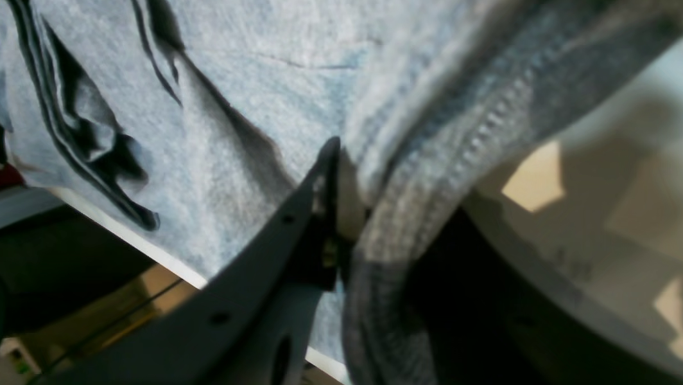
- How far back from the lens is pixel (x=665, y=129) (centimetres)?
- 6.1 centimetres.
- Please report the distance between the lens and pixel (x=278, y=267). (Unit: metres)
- 0.069 metres.
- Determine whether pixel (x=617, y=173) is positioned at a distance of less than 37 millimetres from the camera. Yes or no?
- No.
